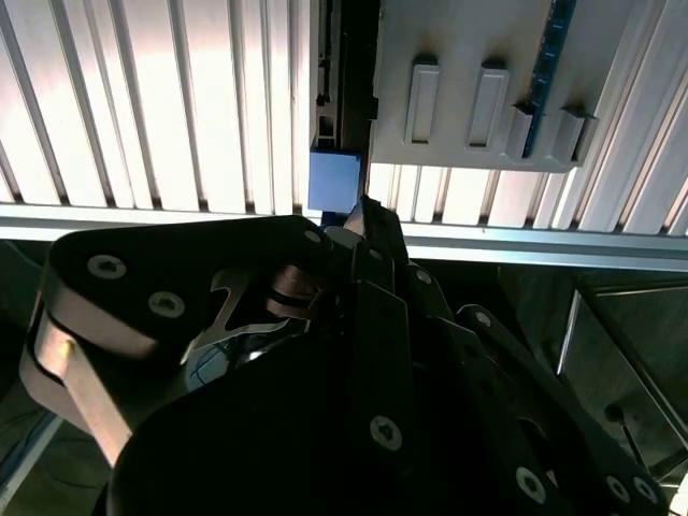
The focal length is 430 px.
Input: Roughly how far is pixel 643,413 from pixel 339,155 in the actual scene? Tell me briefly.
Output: Around 182.4 cm, point to point.
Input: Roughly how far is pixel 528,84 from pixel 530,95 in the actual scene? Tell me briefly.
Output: Around 0.8 cm, point to point.
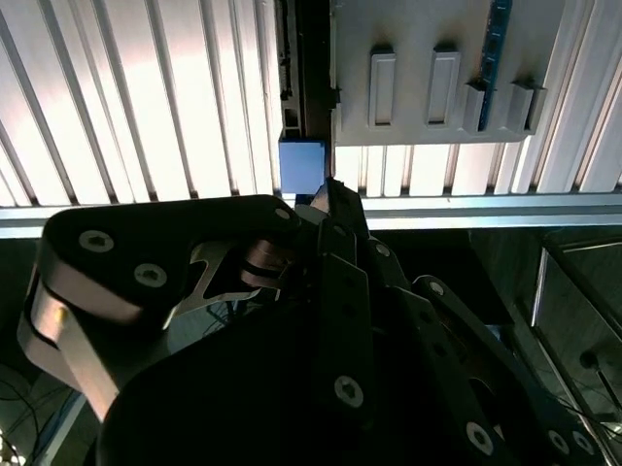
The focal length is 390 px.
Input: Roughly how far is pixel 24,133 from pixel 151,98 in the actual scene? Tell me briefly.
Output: Around 12.1 cm, point to point.
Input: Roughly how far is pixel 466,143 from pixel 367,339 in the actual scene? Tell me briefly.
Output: Around 29.0 cm, point to point.
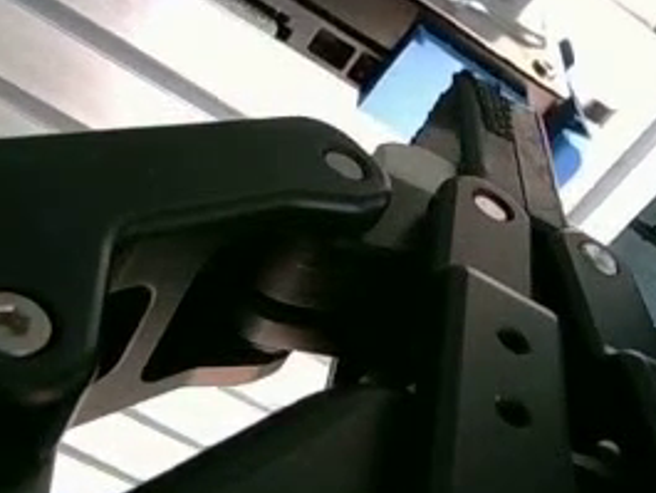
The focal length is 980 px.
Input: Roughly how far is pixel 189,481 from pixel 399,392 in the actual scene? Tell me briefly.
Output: Around 2.4 cm, point to point.
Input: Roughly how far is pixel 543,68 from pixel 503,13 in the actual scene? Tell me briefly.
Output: Around 1.5 cm, point to point.
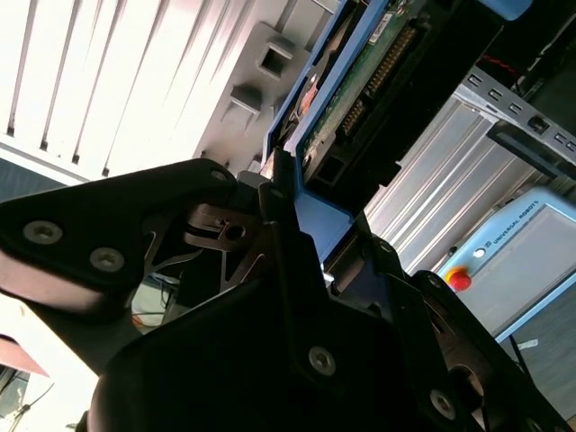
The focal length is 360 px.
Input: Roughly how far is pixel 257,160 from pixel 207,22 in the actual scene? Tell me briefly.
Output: Around 16.6 cm, point to point.
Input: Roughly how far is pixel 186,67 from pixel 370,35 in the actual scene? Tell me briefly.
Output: Around 33.2 cm, point to point.
